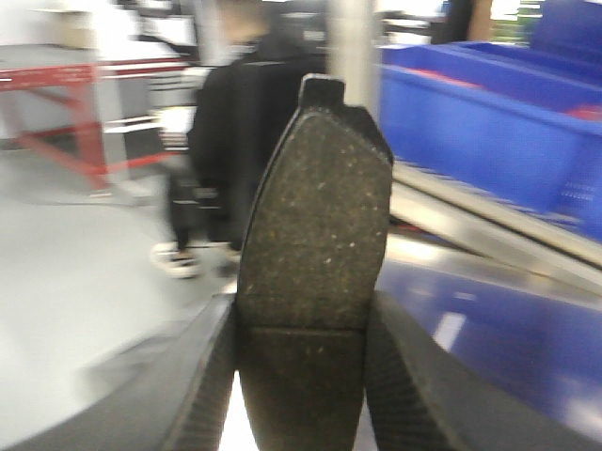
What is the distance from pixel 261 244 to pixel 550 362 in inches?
19.54

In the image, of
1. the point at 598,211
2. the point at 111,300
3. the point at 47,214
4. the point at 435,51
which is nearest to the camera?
the point at 598,211

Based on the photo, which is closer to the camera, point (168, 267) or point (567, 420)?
point (567, 420)

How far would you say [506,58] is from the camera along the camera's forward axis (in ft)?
3.219

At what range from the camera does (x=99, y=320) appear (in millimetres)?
1951

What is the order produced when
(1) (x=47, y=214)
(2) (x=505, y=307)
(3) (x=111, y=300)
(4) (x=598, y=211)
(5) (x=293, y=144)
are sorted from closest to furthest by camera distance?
(5) (x=293, y=144) → (2) (x=505, y=307) → (4) (x=598, y=211) → (3) (x=111, y=300) → (1) (x=47, y=214)

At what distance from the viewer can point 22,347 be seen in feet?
5.822

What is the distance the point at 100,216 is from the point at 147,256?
62.2 centimetres

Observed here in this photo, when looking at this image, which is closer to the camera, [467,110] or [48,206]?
[467,110]

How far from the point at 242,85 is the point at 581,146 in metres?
0.891

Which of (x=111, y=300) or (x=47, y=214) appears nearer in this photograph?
(x=111, y=300)

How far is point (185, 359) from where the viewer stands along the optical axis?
84 mm

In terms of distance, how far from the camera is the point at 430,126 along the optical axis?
80.1 centimetres

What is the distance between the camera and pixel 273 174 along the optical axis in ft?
0.356

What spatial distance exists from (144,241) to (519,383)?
240.1cm

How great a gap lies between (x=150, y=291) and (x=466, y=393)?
2243 millimetres

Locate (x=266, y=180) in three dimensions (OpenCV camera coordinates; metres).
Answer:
(-0.008, -0.007, 0.109)

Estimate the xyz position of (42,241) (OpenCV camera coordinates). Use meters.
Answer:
(-1.396, 0.164, 2.550)

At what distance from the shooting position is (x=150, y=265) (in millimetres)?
2373

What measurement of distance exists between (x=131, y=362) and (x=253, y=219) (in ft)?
1.448

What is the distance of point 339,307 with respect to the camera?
111 millimetres

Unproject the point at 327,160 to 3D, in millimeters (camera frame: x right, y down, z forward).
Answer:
(7, -12, 108)

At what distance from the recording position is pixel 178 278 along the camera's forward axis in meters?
2.282
